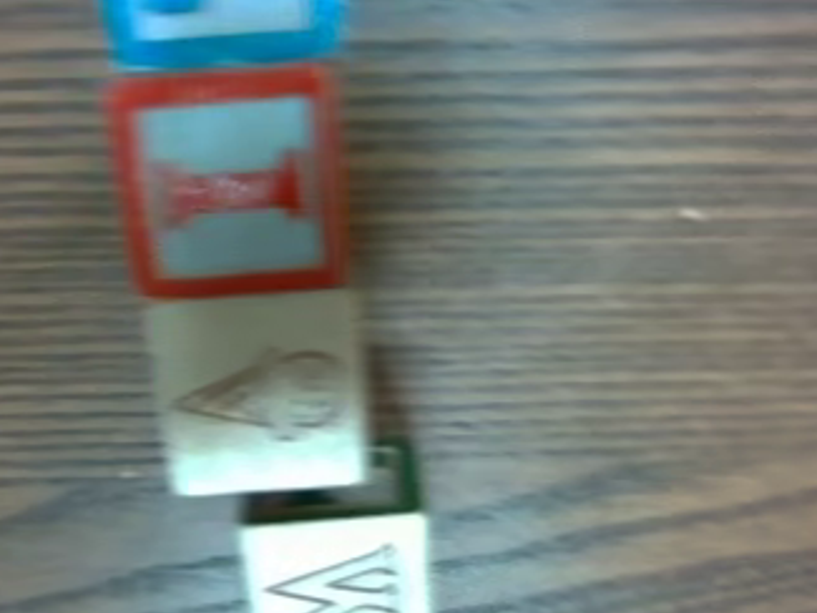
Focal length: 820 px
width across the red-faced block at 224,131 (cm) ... 2.9
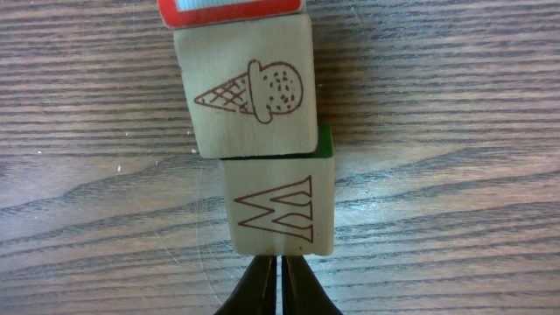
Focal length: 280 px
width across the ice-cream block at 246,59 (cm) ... 2.9
